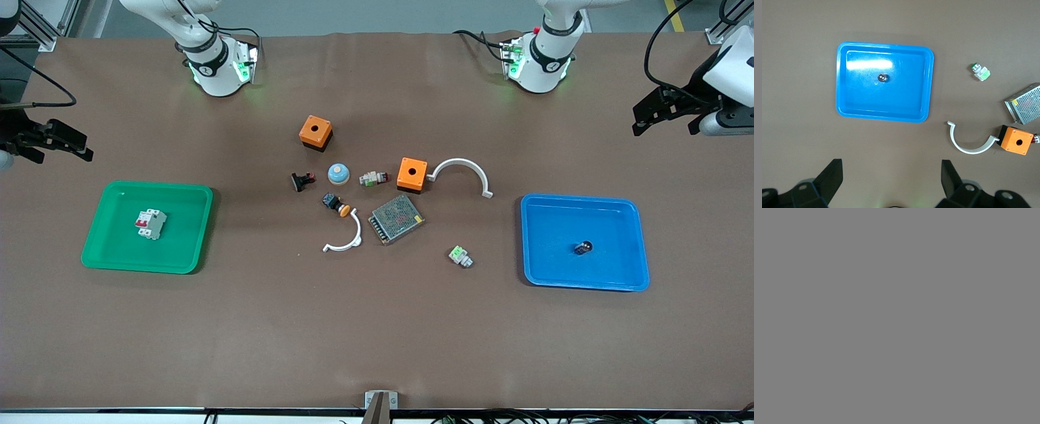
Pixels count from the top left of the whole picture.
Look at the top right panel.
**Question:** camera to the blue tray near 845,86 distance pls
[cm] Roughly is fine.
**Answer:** Roughly 62 centimeters from the viewpoint.

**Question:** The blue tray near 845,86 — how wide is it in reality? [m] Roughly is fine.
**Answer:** About 0.34 meters, judging by the image.

